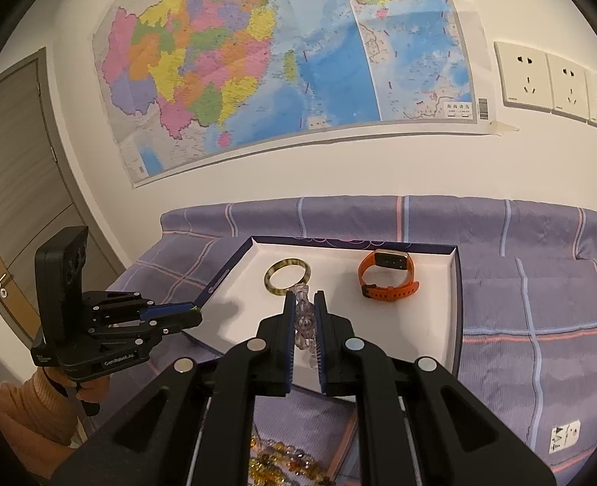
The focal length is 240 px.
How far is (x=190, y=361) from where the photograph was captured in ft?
0.220

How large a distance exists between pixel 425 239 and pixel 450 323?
0.512 feet

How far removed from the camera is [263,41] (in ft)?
0.821

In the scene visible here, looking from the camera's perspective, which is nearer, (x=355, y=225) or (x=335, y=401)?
(x=335, y=401)

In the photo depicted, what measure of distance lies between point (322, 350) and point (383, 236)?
29.9cm

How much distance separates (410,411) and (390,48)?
0.338 m

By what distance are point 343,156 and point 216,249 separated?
27.8 centimetres

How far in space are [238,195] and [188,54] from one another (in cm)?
31.6

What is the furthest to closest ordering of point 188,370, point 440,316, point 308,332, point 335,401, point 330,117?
point 330,117, point 440,316, point 335,401, point 308,332, point 188,370

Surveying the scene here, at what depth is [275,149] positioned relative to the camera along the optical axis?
1.227 ft

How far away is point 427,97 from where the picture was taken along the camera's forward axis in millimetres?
224

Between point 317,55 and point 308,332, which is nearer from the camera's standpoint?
point 308,332

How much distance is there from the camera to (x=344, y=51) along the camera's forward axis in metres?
0.227

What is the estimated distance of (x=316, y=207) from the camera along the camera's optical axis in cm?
38.5

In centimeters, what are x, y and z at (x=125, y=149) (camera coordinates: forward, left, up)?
(56.6, 56.0, 29.7)

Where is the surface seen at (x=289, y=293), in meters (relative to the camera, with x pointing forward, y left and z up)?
(0.120, 0.005, -0.026)

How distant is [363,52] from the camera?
219 millimetres

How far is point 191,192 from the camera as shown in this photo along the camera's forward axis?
1.767ft

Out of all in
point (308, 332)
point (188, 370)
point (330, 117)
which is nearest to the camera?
point (188, 370)

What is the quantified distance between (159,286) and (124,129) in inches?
20.32

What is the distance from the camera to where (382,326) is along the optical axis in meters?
0.217

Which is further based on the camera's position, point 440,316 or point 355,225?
point 355,225

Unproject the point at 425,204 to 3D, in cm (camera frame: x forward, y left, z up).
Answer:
(29.9, -18.0, 5.5)
